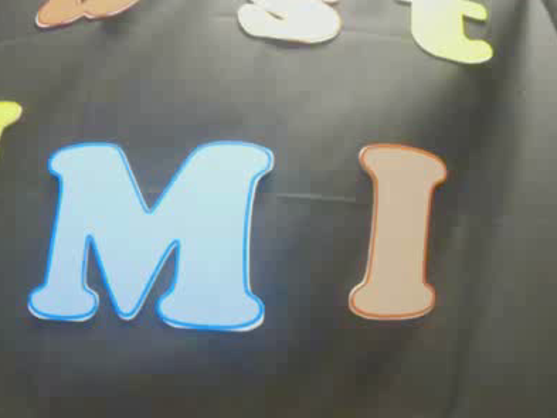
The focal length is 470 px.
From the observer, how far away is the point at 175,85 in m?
0.689

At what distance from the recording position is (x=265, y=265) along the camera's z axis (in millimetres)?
606

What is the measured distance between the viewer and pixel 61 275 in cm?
57.4

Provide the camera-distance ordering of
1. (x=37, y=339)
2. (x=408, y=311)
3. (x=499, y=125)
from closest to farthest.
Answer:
(x=37, y=339) → (x=408, y=311) → (x=499, y=125)

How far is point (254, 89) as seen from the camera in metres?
0.704

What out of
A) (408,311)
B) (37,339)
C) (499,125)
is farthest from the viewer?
(499,125)

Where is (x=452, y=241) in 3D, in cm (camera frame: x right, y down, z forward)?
(27.7, 5.1, 68.8)

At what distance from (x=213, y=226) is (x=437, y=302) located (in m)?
0.360

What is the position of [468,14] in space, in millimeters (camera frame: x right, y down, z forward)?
(396, -515, 871)

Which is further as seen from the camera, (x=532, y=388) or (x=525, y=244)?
(x=525, y=244)

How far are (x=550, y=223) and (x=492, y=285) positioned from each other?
0.548 feet

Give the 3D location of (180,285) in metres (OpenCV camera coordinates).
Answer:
(-0.128, 0.109, 0.576)

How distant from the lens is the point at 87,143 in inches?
25.23

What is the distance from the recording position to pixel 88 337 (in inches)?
21.72

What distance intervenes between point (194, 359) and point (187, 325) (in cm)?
5.3

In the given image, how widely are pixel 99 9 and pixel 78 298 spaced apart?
1.961 feet

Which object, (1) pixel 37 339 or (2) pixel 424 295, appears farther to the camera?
(2) pixel 424 295

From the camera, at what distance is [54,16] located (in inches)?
28.38

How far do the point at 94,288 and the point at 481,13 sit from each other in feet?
3.237

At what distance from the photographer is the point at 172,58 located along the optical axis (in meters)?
0.706

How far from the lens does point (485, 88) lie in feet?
2.665

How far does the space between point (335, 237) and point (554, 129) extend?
49.7 centimetres
